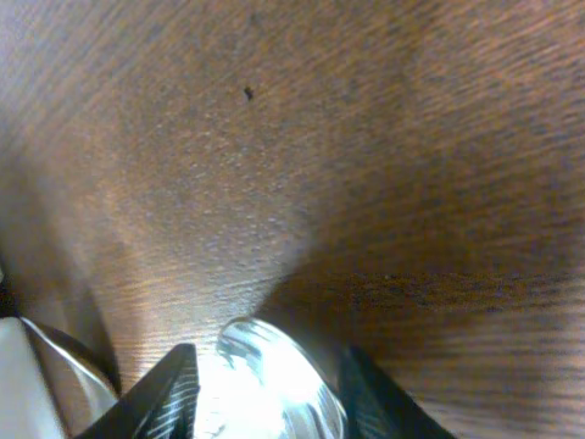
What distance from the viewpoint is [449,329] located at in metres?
0.084

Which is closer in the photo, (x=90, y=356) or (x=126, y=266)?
(x=126, y=266)

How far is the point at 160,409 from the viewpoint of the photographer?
0.064m

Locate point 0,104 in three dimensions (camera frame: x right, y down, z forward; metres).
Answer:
(-0.134, -0.053, 0.171)

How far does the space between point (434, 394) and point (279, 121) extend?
0.232 feet

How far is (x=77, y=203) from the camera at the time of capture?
153mm

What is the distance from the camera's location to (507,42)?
6.7 cm

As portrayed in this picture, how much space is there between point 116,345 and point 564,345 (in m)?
0.156

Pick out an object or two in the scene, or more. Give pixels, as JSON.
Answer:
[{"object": "shiny spoon bowl", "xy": [269, 373]}]

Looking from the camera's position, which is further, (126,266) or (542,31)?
(126,266)

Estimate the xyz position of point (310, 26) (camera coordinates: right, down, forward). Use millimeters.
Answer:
(4, -41, 84)

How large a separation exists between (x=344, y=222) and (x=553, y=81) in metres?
0.045

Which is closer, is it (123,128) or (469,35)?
(469,35)

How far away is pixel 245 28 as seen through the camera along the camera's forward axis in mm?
93

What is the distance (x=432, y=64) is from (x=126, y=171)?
0.328 feet

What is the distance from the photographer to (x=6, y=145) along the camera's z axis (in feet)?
0.580

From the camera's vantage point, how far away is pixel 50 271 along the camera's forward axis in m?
0.182

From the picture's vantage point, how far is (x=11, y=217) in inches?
7.61
